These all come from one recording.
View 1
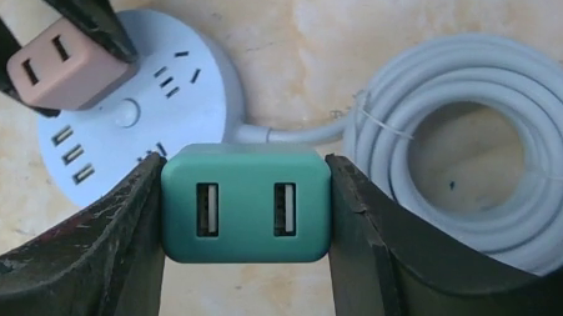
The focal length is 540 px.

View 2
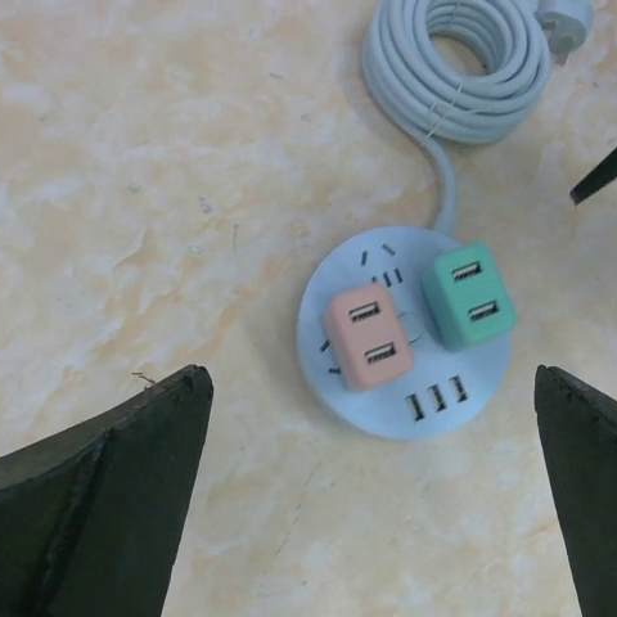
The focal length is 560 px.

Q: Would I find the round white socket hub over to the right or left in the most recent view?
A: right
